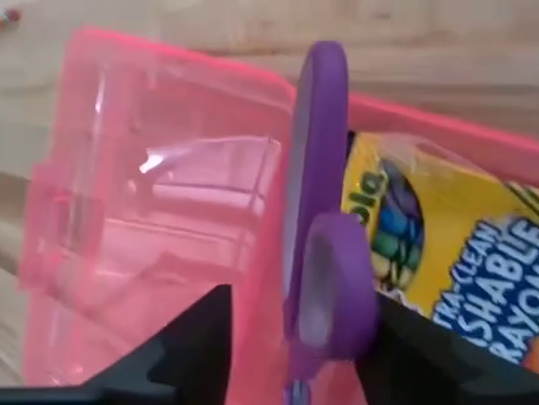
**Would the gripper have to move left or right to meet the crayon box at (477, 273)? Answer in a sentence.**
Relative to the end effector, the crayon box at (477, 273) falls on the right.

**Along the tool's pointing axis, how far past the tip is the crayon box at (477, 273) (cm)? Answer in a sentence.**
The crayon box at (477, 273) lies ahead of the gripper tips, along the gripper axis, by 3.3 cm.

